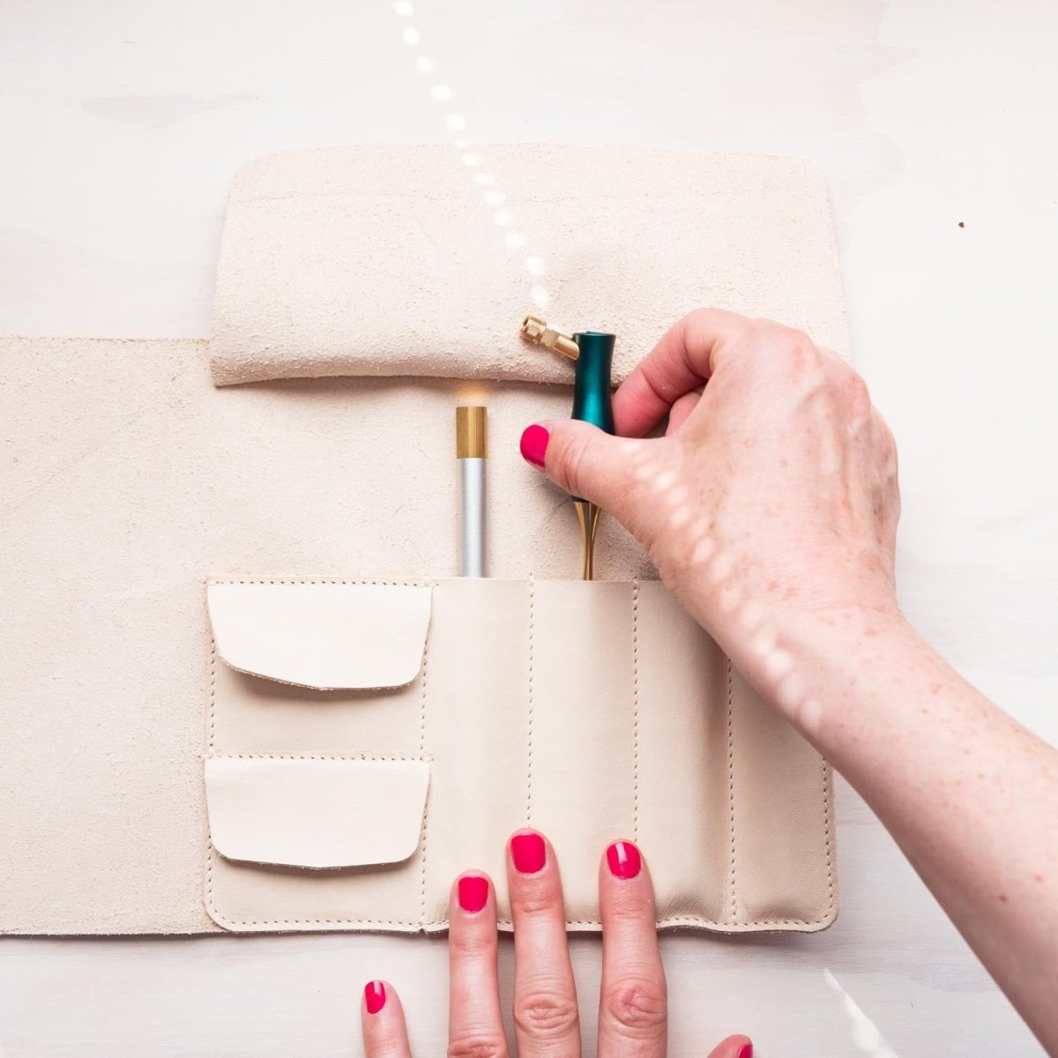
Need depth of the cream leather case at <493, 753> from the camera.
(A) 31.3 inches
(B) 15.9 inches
B
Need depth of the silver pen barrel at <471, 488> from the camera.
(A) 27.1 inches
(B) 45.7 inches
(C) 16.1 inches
C
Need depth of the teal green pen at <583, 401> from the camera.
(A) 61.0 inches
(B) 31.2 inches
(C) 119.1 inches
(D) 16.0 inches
D
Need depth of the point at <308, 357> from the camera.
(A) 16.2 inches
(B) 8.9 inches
A
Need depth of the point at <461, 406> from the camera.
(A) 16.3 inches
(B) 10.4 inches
A
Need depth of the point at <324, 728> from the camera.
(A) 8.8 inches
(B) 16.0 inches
B
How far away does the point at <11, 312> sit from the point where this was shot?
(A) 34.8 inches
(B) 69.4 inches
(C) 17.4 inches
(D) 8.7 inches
C
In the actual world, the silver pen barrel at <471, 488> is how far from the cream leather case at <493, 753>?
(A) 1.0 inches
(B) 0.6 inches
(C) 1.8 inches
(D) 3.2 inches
D
